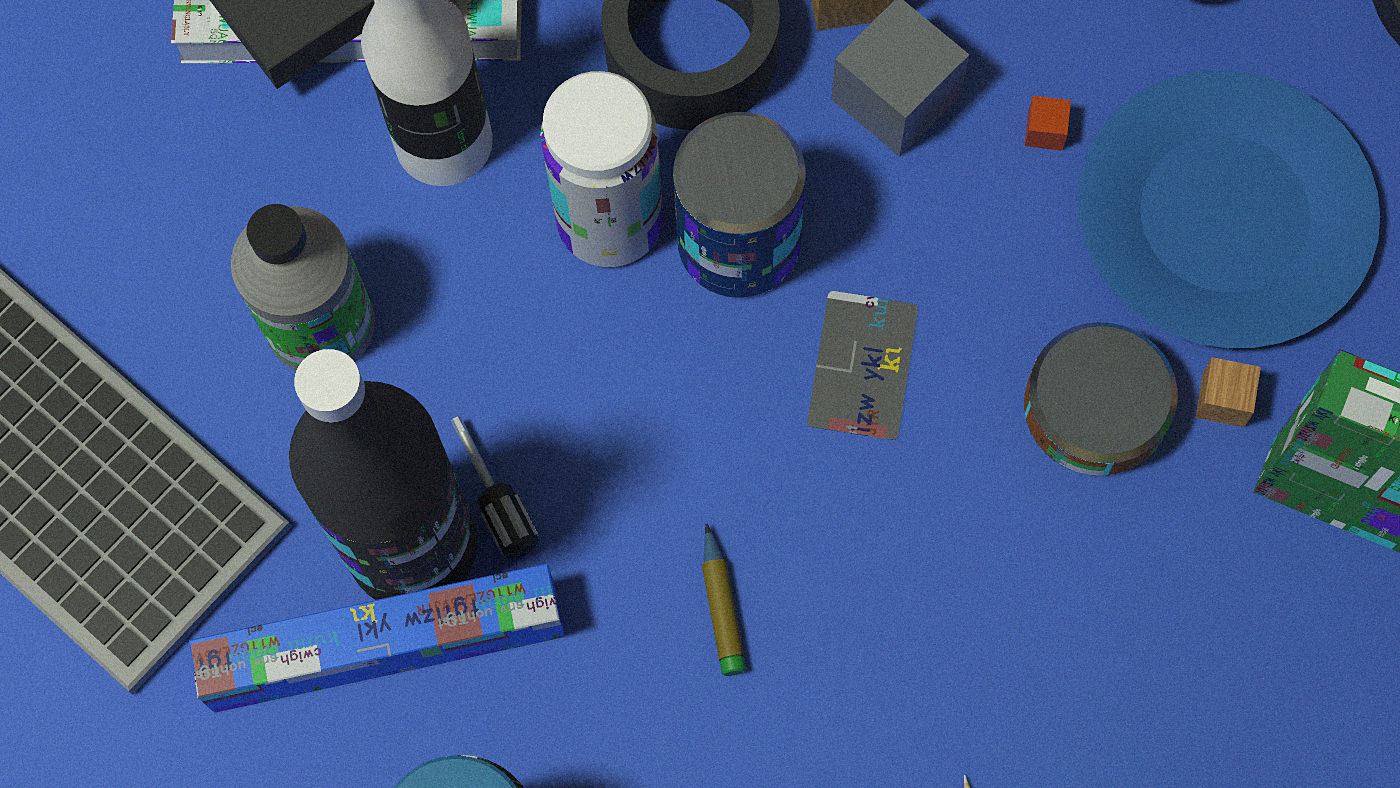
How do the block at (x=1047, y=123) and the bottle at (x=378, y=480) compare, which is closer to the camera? the bottle
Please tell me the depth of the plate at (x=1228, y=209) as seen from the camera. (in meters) ~1.43 meters
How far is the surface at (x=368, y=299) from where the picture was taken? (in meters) ~1.40 meters
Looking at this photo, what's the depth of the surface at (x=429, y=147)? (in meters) ~1.40 meters
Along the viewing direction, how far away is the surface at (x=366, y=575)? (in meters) ~1.30 meters
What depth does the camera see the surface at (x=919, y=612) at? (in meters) ~1.36 meters
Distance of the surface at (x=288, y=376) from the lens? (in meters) ~1.41 meters
